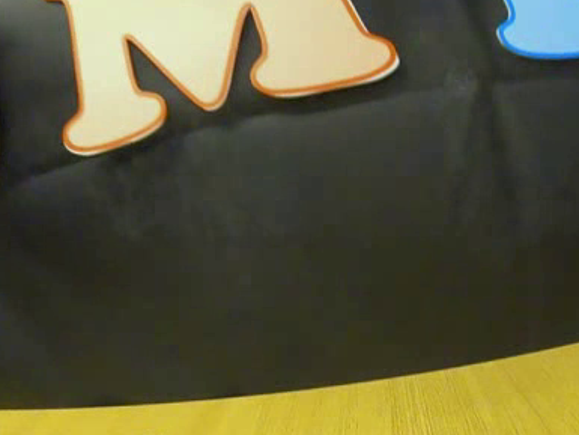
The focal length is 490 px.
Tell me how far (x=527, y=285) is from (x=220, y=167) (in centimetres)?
38.2

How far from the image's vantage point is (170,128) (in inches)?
20.96

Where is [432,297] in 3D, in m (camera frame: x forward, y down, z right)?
(0.526, 0.098, 0.163)

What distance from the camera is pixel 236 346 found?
0.559 m

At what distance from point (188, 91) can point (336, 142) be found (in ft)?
0.576

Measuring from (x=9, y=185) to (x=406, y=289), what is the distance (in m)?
0.520

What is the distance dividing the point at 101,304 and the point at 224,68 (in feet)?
1.177

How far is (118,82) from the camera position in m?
0.528

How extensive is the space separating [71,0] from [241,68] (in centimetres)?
25.6

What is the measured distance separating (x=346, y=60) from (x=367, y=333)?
0.348m

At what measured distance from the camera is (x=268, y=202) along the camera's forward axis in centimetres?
53.2

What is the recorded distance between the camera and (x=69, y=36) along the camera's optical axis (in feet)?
1.743

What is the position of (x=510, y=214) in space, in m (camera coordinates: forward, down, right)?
(0.507, -0.012, 0.248)

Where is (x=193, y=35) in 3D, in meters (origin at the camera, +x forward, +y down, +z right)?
(0.516, -0.242, -0.104)

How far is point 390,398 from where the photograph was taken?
491 millimetres

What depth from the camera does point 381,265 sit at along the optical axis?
528 mm

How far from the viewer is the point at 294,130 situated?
52.0 cm

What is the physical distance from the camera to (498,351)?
52.6 cm
